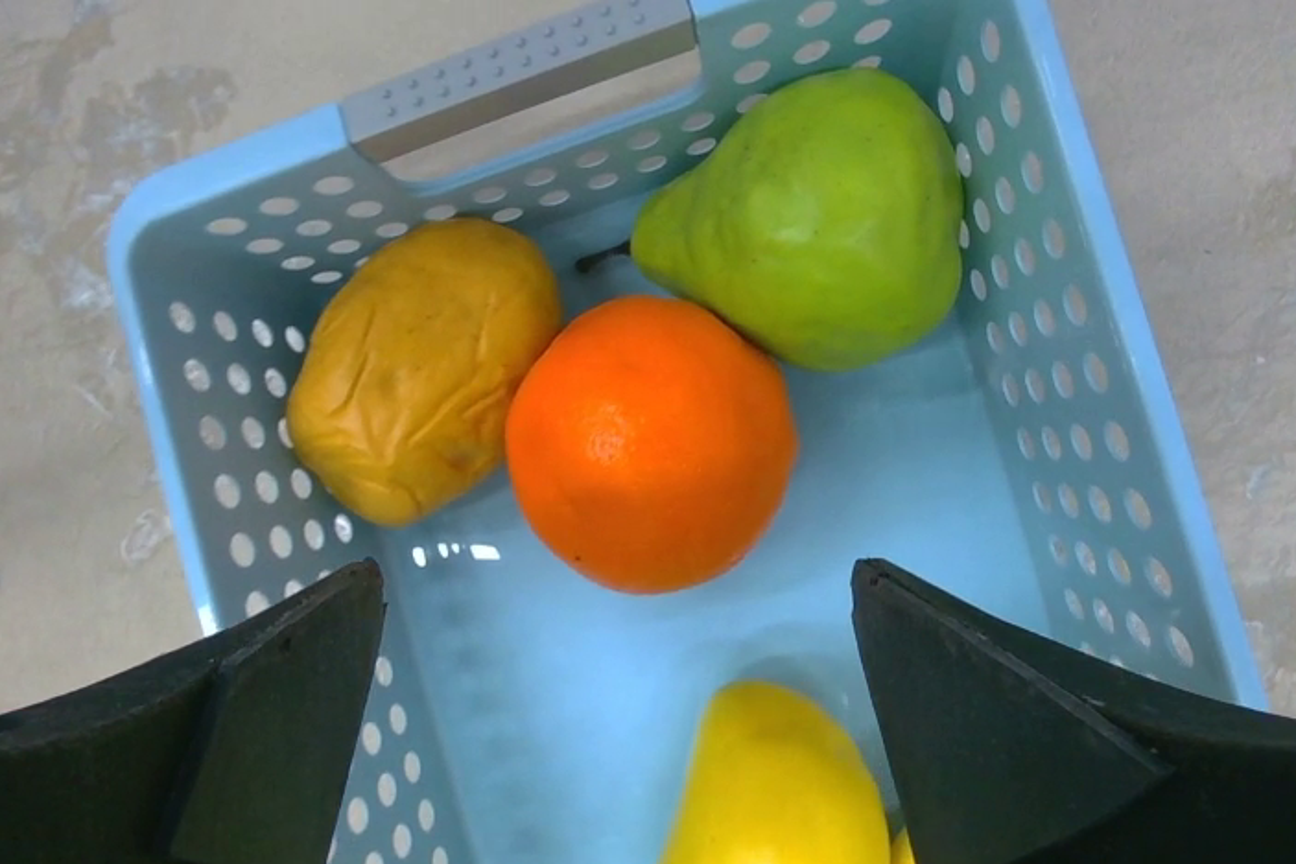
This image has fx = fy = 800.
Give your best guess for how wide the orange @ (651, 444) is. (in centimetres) Approx. 6.8 cm
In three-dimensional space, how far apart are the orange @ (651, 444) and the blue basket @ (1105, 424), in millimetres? Approx. 96 mm
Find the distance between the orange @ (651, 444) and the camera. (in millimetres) Approx. 179 mm
